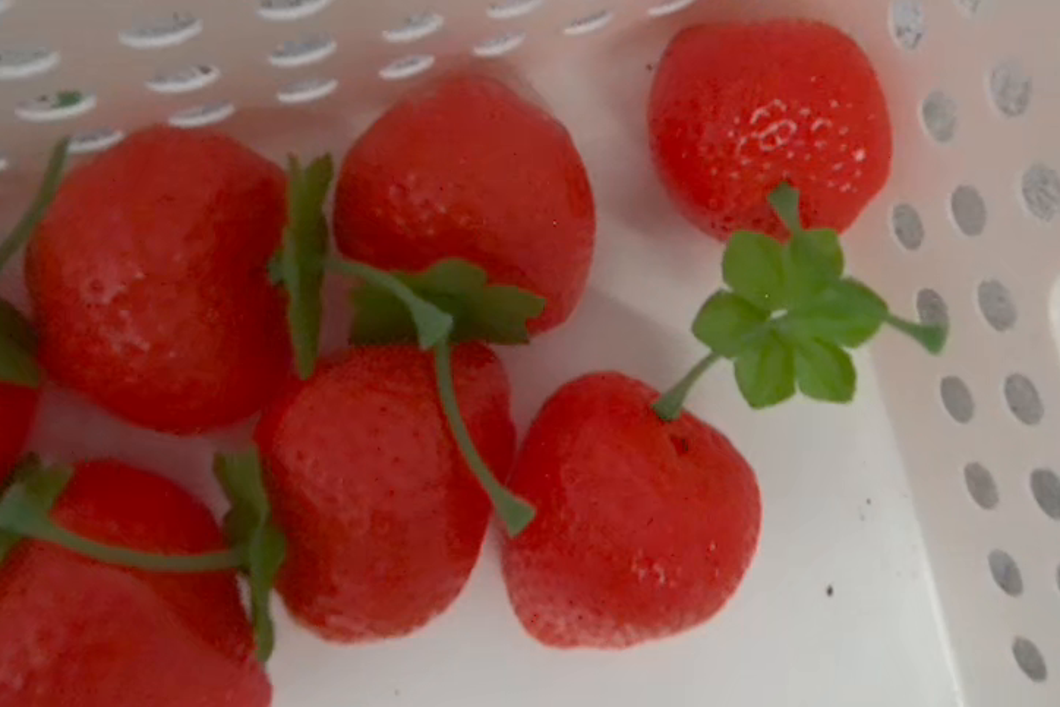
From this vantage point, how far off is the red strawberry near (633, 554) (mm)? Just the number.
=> 137
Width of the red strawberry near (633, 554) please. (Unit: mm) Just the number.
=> 34
